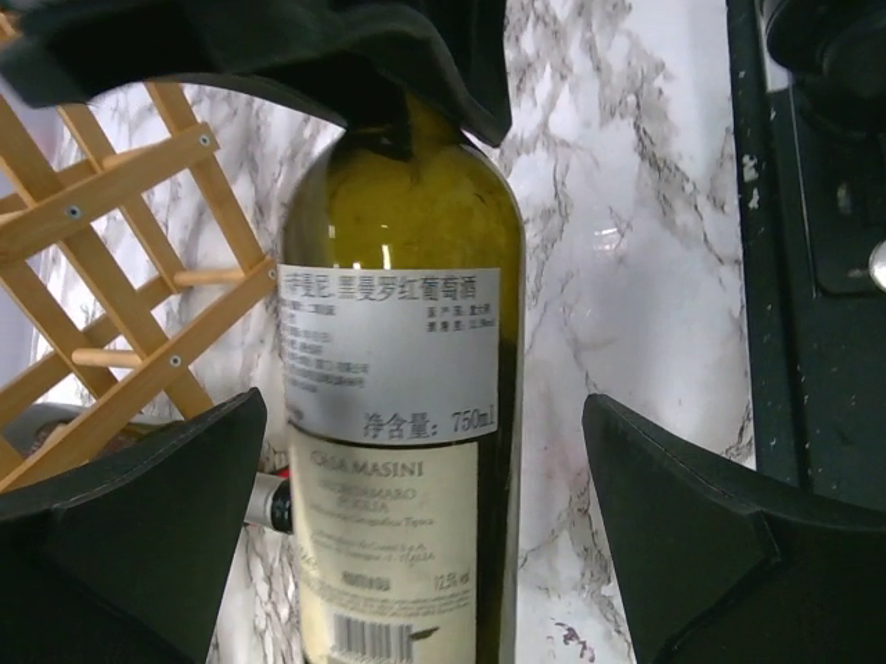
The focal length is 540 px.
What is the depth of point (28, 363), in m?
0.622
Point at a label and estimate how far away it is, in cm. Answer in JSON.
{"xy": [385, 518], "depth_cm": 14.5}
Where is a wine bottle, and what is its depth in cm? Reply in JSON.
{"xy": [402, 266], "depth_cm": 13.5}
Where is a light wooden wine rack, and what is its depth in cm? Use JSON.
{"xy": [57, 206], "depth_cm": 28.7}
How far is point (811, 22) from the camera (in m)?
0.170
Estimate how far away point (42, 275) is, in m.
0.625
